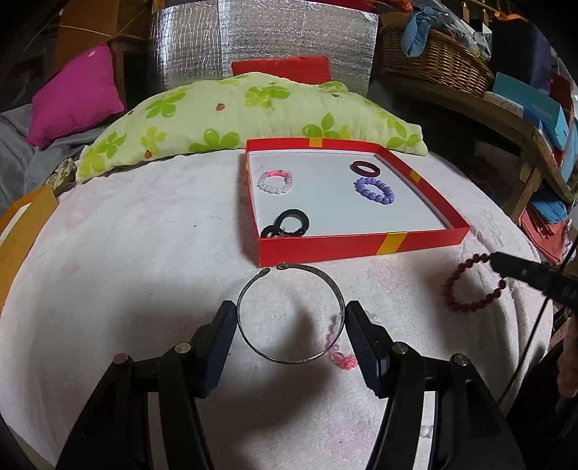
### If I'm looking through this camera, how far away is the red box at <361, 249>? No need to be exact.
20 cm.

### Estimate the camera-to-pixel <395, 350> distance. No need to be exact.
7 cm.

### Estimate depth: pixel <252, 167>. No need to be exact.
32 cm.

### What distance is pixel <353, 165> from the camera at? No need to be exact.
34 cm.

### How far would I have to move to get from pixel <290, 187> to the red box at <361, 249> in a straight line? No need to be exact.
13 cm.

